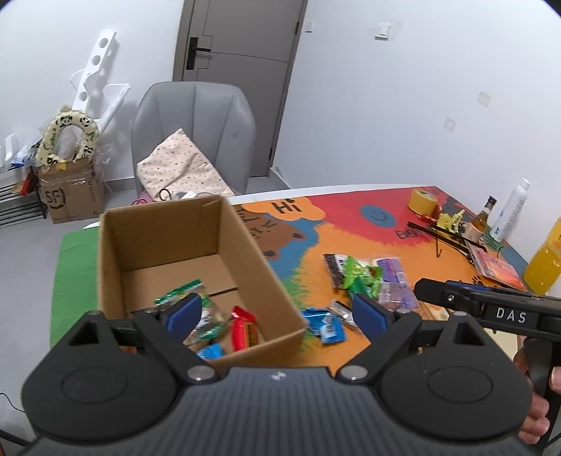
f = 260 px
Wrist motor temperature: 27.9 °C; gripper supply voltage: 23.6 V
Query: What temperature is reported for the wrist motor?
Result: The reported wrist motor temperature is 27.9 °C.
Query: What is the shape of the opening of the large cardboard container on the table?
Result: It is rectangular.
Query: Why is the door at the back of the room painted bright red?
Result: The door is grey, not red.
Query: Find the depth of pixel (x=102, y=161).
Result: 1300 millimeters
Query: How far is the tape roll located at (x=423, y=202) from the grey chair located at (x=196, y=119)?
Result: 842 millimeters
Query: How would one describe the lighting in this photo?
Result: The scene is brightly and fairly evenly lit.
